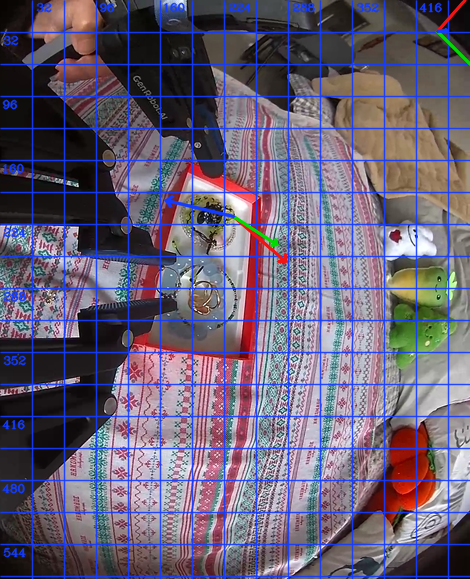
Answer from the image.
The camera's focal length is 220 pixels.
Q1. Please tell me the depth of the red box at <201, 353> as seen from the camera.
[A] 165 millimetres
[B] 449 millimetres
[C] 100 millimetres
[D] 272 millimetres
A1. A

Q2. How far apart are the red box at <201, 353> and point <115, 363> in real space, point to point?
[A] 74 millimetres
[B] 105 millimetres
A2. B

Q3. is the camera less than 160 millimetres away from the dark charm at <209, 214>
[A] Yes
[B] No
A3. B

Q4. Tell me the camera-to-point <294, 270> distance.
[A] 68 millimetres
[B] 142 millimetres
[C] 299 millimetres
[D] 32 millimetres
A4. C

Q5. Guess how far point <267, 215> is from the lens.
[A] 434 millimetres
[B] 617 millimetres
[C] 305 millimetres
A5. C

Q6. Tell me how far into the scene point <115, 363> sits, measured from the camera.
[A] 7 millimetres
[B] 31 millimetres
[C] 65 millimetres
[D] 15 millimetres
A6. C

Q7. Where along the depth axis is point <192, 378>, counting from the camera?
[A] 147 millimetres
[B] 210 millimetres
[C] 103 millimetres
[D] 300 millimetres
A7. B

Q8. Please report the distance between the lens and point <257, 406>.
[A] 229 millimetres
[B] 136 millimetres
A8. A

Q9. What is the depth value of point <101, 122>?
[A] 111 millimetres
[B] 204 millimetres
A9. B

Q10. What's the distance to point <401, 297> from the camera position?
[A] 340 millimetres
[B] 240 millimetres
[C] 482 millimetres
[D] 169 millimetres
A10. C

